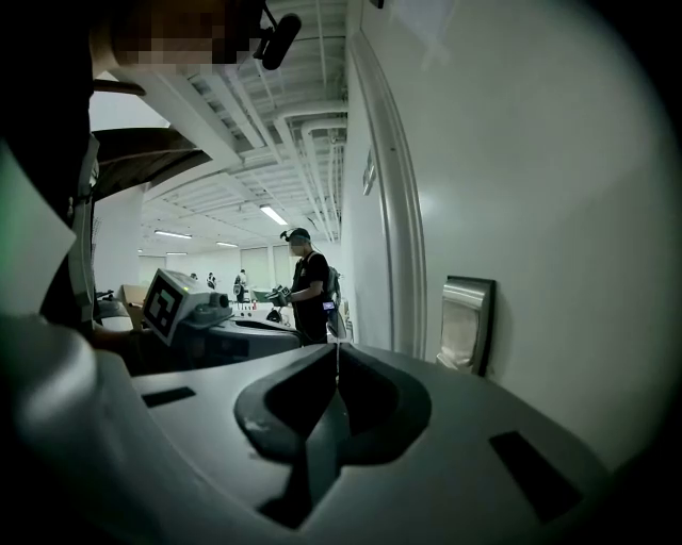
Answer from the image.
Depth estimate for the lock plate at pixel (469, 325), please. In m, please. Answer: I'd estimate 0.132 metres.
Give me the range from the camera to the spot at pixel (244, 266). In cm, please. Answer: That's 383.2 centimetres.
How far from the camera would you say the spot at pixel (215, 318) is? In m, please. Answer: Approximately 0.149 metres.
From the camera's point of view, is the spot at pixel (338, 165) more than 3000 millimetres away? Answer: No.
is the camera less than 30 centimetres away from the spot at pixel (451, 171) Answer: Yes.
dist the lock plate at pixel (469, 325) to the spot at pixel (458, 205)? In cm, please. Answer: Close to 12.7 centimetres.
